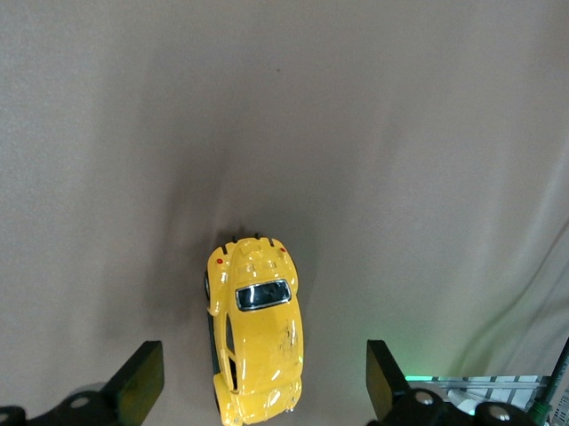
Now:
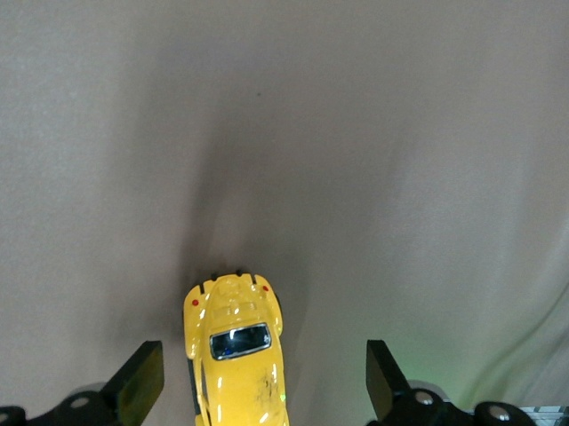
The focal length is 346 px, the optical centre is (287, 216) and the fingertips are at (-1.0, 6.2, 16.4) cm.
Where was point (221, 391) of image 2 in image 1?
[247, 339]
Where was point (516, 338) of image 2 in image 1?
[500, 309]
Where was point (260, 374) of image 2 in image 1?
[282, 325]
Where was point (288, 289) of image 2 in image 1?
[299, 256]
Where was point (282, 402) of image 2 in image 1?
[300, 353]
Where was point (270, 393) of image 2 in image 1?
[291, 343]
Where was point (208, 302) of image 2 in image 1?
[231, 260]
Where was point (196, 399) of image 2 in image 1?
[215, 358]
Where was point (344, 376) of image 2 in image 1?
[348, 341]
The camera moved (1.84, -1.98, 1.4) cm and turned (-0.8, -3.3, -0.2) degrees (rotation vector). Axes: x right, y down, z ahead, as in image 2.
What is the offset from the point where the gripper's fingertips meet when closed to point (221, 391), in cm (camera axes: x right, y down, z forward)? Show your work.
Same point in image 1: (247, 339)
Lens distortion: small
With the camera's turn undone = (247, 339) rotated by (0.8, 3.3, 0.2) degrees = (267, 333)
Parallax in y = 333 - 391 = -58 px
Pixels from centre = 333 - 216 = 117 px
Depth = (focal length × move down - pixels from centre × move ahead) / parallax = (346 × (-1.98) - 117 × 1.4) / (-58) = (-685.08 - 163.8) / (-58) = -848.88 / (-58) = 14.6 cm
Right of the camera = (x - centre x) × depth / focal length = (221 - 287) × 14.6 / 346 = -2.8 cm
Down from the camera = (y - centre y) × depth / focal length = (391 - 216) × 14.6 / 346 = 7.4 cm
From the fingertips = (right, down, depth) - fingertips = (-2.8, 7.4, 14.6) - (-1.0, 6.2, 16.4) = (-1.8, 1.2, -1.8) cm
Would closing now pinch that exact spot? maybe
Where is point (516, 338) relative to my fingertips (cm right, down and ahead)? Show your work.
Same point in image 1: (500, 309)
Lens distortion: small
With the camera's turn undone = (500, 309) rotated by (0.8, 3.3, 0.2) degrees = (527, 308)
Parallax in y = 308 - 338 = -30 px
Pixels from centre = 308 - 216 = 92 px
Depth = (focal length × move down - pixels from centre × move ahead) / parallax = (346 × (-1.98) - 92 × 1.4) / (-30) = (-685.08 - 128.8) / (-30) = -813.88 / (-30) = 27.1 cm
Right of the camera ≈ 18.2 cm
Down from the camera ≈ 9.7 cm
From the fingertips = (right, down, depth) - fingertips = (18.2, 9.7, 27.1) - (-1.0, 6.2, 16.4) = (19.2, 3.5, 10.7) cm
Would closing now pinch that exact spot? no
